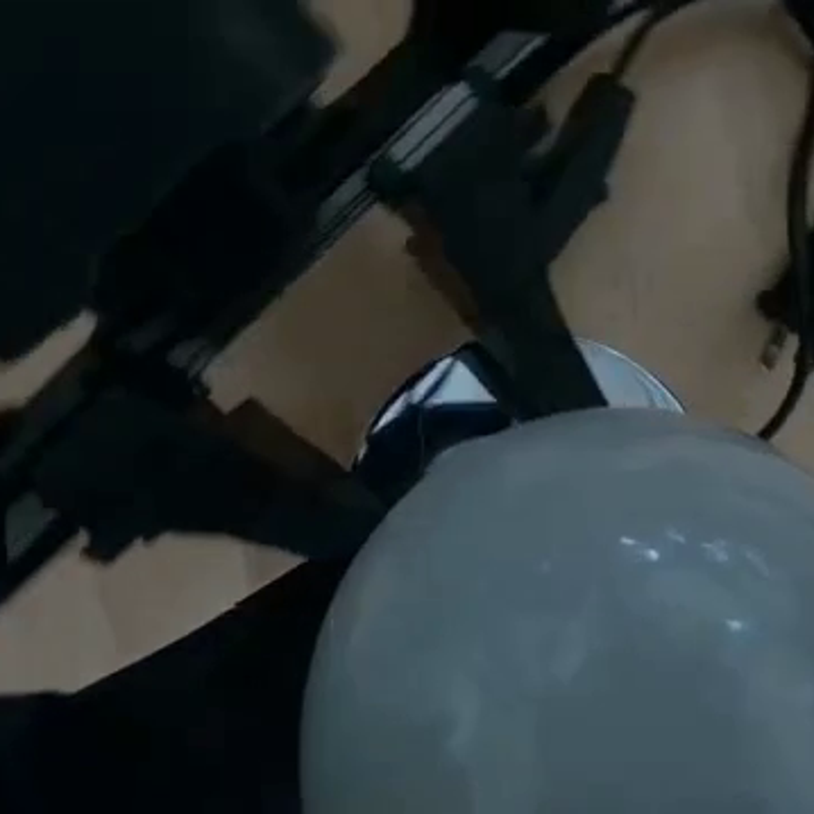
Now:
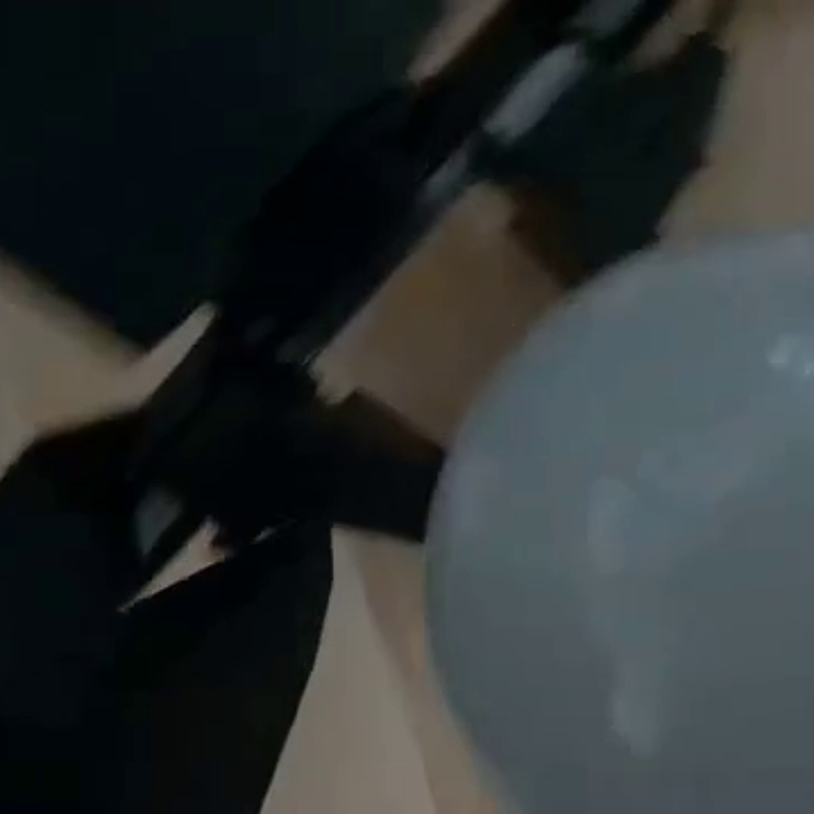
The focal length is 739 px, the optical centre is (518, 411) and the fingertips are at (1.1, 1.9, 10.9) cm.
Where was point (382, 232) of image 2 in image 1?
[274, 250]
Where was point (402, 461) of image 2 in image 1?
[288, 474]
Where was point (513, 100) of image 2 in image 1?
[412, 130]
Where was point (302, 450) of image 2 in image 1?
[185, 460]
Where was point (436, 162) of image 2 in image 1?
[333, 183]
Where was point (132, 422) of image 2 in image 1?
[9, 422]
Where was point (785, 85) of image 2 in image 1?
[686, 127]
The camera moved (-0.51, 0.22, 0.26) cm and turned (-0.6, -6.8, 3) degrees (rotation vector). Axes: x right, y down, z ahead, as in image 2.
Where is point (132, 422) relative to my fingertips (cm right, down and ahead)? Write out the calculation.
In image 1: (9, 422)
Lens distortion: too large to triangulate
Estimated depth: about 11.8 cm
Right of the camera = (x - centre x) * depth / focal length = (132 - 518) * 11.8 / 739 = -6.2 cm
Down from the camera = (y - centre y) * depth / focal length = (422 - 411) * 11.8 / 739 = 0.2 cm
From the fingertips = (right, down, depth) - fingertips = (-6.2, 0.2, 11.8) - (1.1, 1.9, 10.9) = (-7.3, -1.7, 0.9) cm
Between the fingers? no
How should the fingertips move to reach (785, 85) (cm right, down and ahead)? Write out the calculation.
In image 1: (686, 127)
Lens distortion: small, but the parallax is too slight for a reliable depth
Estimated depth: about 20.1 cm
Right of the camera = (x - centre x) * depth / focal length = (785 - 518) * 20.1 / 739 = 7.3 cm
Down from the camera = (y - centre y) * depth / focal length = (85 - 411) * 20.1 / 739 = -8.9 cm
From the fingertips = (right, down, depth) - fingertips = (7.3, -8.9, 20.1) - (1.1, 1.9, 10.9) = (6.2, -10.8, 9.2) cm
Between the fingers? no
